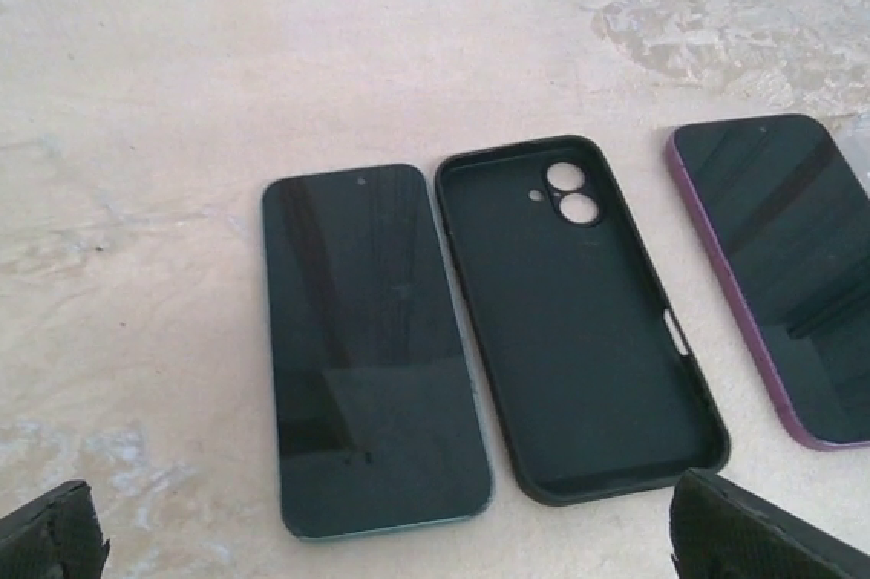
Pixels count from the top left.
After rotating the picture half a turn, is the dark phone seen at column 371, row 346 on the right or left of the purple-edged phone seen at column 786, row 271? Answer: right
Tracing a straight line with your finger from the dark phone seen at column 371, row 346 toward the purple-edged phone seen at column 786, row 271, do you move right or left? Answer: right
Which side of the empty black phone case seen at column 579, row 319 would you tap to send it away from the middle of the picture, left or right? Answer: left
